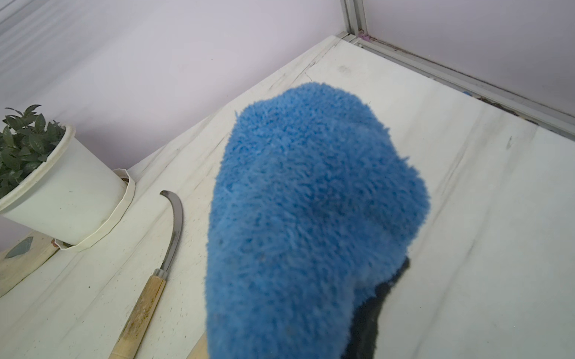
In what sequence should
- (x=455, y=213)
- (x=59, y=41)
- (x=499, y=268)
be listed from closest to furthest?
(x=499, y=268), (x=455, y=213), (x=59, y=41)

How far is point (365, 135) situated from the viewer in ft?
0.24

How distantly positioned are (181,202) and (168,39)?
0.944 feet

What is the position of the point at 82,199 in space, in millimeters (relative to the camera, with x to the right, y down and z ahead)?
(-325, 30, 372)

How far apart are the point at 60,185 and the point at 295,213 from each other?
438mm

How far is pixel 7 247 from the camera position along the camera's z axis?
0.50 m

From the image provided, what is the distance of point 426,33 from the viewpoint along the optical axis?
1.358ft

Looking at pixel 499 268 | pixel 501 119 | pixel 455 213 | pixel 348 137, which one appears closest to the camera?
pixel 348 137

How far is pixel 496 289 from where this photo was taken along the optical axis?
199 mm

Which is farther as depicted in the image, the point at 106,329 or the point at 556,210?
the point at 106,329

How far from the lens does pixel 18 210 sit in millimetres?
322

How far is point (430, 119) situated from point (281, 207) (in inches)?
12.30

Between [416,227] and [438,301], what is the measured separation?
6.89 inches

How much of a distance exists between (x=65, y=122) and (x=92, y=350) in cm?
39.1

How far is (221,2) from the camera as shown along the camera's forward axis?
1.464 feet

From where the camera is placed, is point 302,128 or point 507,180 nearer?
point 302,128

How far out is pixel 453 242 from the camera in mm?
228

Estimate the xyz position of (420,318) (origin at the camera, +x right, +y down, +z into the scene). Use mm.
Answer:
(101, 99, 204)

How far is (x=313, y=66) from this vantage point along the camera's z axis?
485mm

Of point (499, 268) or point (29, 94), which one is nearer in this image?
point (499, 268)

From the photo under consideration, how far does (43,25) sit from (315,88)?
53.1cm

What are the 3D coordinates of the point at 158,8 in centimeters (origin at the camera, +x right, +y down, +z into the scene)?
(-22.7, -27.9, 41.3)

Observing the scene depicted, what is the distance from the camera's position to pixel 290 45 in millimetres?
540
